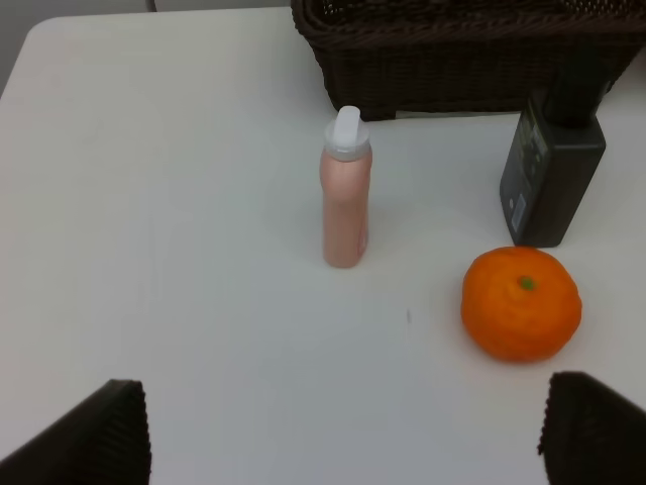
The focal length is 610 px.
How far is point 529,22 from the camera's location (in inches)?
17.21

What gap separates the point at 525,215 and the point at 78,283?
31.0cm

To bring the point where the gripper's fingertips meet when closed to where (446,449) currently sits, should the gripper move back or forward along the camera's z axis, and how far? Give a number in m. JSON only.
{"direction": "forward", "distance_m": 0.233}

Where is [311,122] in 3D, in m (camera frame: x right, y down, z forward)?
(-0.013, -0.107, 0.524)

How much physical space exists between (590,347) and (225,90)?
364 mm

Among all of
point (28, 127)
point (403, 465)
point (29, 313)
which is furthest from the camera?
point (28, 127)

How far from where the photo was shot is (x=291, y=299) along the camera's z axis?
41.8 cm

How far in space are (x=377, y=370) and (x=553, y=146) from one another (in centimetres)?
17.3

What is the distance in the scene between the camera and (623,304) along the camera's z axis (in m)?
0.42

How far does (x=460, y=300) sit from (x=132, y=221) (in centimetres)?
24.6

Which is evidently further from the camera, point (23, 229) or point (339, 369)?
point (23, 229)

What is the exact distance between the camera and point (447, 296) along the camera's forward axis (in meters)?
0.42

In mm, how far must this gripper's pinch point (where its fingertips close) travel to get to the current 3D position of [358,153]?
253

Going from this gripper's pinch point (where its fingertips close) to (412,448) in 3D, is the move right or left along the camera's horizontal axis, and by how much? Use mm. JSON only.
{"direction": "right", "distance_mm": 46}

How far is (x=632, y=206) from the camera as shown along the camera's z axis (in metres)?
0.47

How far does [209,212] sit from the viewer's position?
18.28 inches

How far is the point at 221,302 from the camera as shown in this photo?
41.7cm

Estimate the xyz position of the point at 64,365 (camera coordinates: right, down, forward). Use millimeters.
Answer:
(-166, 74, 390)

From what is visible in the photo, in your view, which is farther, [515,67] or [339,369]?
[515,67]

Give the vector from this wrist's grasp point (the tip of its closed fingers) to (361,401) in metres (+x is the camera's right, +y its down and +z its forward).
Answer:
(0.018, 0.064, 0.250)

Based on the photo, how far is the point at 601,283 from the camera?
1.398 ft

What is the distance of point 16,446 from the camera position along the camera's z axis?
1.178 ft

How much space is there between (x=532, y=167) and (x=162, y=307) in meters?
0.26

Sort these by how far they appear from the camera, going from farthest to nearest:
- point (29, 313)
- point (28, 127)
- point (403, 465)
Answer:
point (28, 127) > point (29, 313) > point (403, 465)

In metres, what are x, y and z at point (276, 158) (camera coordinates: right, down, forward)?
(-0.042, -0.073, 0.499)

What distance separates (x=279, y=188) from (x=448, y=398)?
0.676 ft

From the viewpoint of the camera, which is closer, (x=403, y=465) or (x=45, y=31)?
(x=403, y=465)
